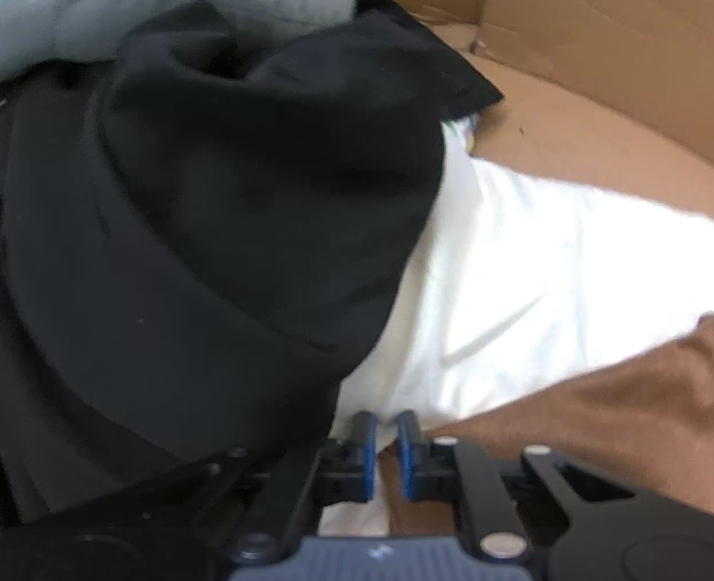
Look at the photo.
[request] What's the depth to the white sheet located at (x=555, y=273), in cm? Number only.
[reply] 17.0
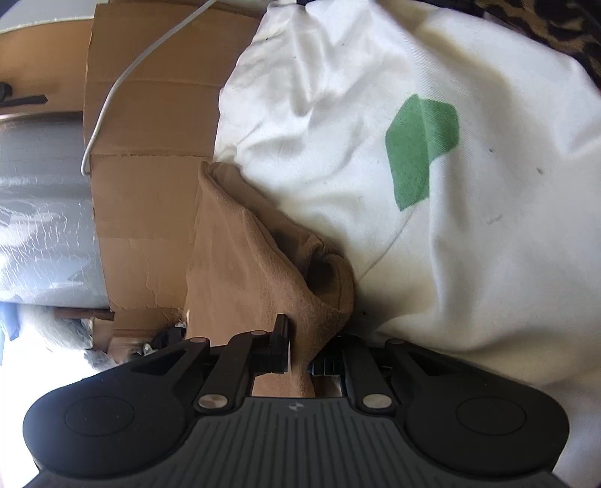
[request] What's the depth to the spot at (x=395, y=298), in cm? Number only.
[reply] 10.1
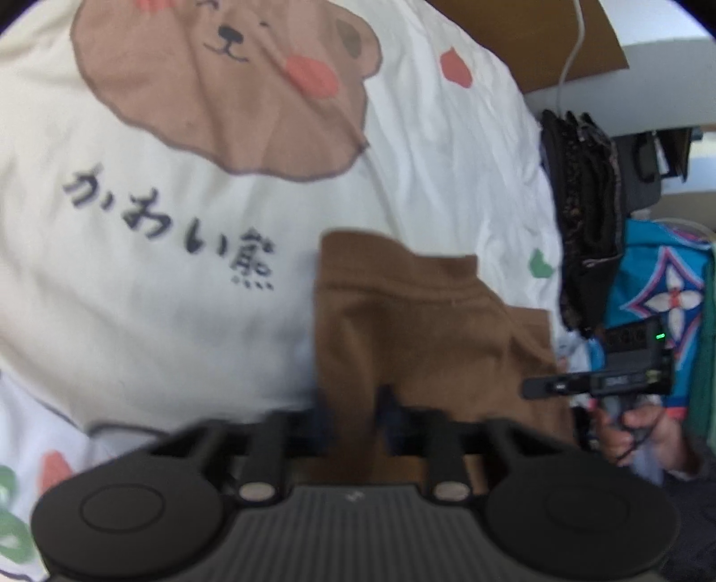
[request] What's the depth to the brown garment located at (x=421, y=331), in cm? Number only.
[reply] 16.2
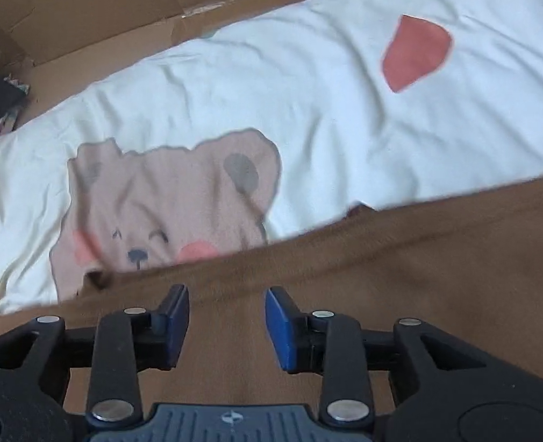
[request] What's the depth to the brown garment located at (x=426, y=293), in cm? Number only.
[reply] 19.9
